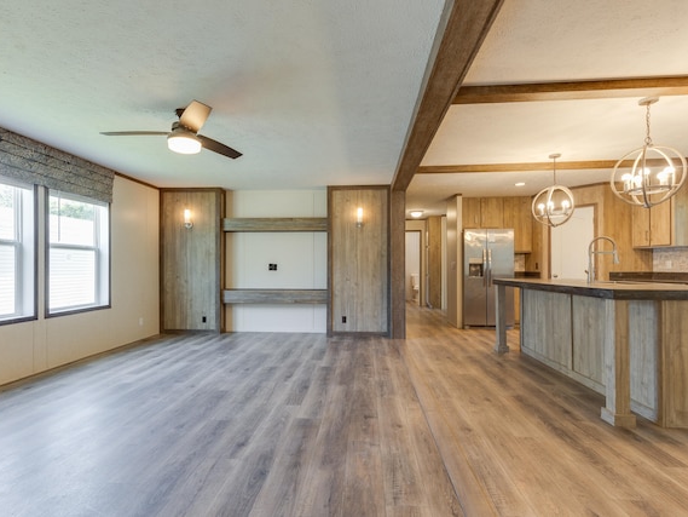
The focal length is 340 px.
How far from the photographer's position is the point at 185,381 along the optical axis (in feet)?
11.0

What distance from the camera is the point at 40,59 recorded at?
213cm

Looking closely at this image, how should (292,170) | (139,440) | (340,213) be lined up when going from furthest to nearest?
(340,213) → (292,170) → (139,440)

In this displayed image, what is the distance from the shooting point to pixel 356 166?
4.53m

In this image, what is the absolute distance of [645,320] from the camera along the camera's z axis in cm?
264

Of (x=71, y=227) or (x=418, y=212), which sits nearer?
(x=71, y=227)

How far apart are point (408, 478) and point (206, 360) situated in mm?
3022

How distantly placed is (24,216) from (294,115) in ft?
10.2

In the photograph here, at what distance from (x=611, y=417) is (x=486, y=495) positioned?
1450 millimetres

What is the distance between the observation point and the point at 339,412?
2686 mm

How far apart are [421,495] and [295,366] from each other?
2378 mm

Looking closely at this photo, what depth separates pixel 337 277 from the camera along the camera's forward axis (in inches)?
219

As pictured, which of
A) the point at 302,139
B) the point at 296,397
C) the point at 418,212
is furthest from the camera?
the point at 418,212

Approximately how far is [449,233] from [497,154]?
2.82 m

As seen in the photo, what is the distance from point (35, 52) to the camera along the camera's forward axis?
2.05 m

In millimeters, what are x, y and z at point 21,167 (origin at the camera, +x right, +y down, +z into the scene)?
(-3260, -915, 3353)

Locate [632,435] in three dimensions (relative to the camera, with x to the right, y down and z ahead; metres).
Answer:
(1.94, 1.19, 2.39)

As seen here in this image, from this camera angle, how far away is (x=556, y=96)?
276 centimetres

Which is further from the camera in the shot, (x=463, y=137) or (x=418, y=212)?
(x=418, y=212)

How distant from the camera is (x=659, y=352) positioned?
2503mm

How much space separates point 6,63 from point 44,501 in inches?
103

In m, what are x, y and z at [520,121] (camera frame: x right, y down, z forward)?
(1.69, -1.31, 3.38)

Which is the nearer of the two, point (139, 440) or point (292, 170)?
point (139, 440)
